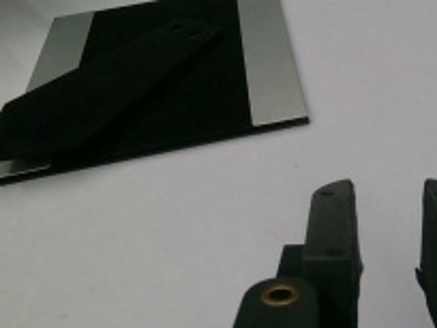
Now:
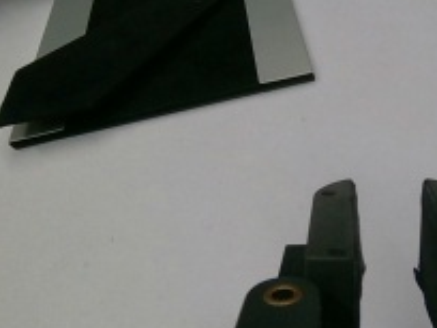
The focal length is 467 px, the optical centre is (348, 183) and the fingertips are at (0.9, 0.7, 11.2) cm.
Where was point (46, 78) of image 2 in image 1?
[34, 112]
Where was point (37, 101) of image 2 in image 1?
[24, 137]
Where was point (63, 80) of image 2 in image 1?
[52, 116]
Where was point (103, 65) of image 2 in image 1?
[95, 101]
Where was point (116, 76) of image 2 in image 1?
[107, 112]
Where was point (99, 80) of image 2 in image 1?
[89, 117]
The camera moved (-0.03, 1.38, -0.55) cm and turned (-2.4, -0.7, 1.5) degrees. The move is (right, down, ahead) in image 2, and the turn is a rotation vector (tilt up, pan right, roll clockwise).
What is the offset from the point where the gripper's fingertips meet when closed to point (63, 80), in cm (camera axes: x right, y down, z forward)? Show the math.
Match in image 1: (52, 116)
Lens distortion: small
Corrected for the turn = (52, 116) rotated by (2.4, 0.7, -1.5) degrees = (56, 104)
Shift in y = 104 − 80 = 24 px
Pixels from centre = 104 − 183 = -79 px
Depth = (focal length × move down − pixels from centre × move ahead) ÷ shift = (467 × 1.38 − (-79) × (-0.55)) ÷ 24 = (644.46 − 43.45) ÷ 24 = 601.01 ÷ 24 = 25.0 cm
Right of the camera ≈ -15.4 cm
Down from the camera ≈ -5.6 cm
From the fingertips = (right, down, depth) − fingertips = (-15.4, -5.6, 25.0) − (0.9, 0.7, 11.2) = (-16.3, -6.3, 13.8) cm
Would the fingertips close on that exact spot? no
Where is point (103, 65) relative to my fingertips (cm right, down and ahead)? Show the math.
Match in image 1: (95, 101)
Lens distortion: small
Corrected for the turn = (95, 101) rotated by (2.4, 0.7, -1.5) degrees = (98, 88)
Shift in y = 88 − 65 = 23 px
Pixels from centre = 88 − 183 = -95 px
Depth = (focal length × move down − pixels from centre × move ahead) ÷ shift = (467 × 1.38 − (-95) × (-0.55)) ÷ 23 = (644.46 − 52.25) ÷ 23 = 592.21 ÷ 23 = 25.7 cm
Right of the camera ≈ -13.6 cm
Down from the camera ≈ -6.6 cm
From the fingertips = (right, down, depth) − fingertips = (-13.6, -6.6, 25.7) − (0.9, 0.7, 11.2) = (-14.5, -7.3, 14.5) cm
Would the fingertips close on that exact spot? no
